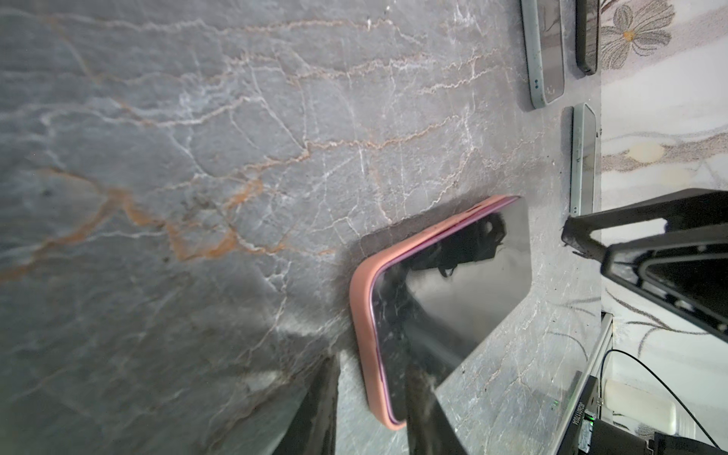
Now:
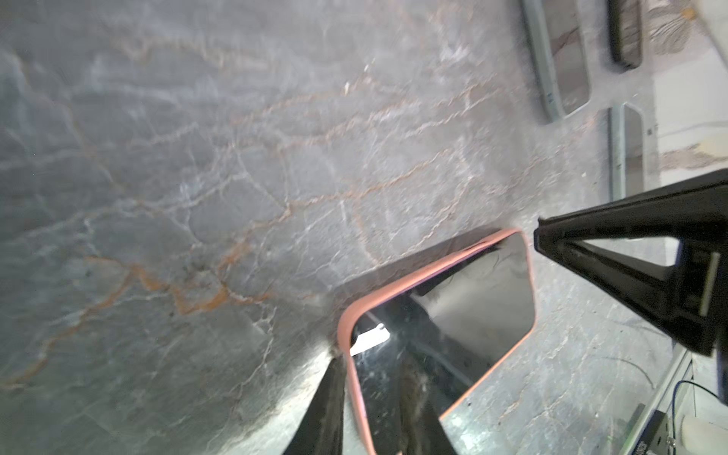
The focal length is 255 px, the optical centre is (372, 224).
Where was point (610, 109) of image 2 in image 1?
[573, 108]
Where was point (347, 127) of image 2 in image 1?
[368, 69]
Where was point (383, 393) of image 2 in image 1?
[401, 354]
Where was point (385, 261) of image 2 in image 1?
[398, 222]
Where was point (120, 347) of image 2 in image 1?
[95, 298]
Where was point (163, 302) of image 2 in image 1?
[155, 243]
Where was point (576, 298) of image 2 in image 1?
[543, 275]
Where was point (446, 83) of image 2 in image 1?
[456, 46]
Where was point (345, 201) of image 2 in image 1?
[363, 150]
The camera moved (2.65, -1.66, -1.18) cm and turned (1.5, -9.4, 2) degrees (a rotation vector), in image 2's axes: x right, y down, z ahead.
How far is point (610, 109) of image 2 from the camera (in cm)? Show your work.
Match in image 1: (573, 108)
Lens distortion: small, but non-square pixels can throw off triangulation
Depth by eye ~ 29.8 cm
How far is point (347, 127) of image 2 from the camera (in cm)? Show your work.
Match in image 1: (368, 69)
Lens distortion: small, but non-square pixels can throw off triangulation
Depth by eye ~ 12.4 cm
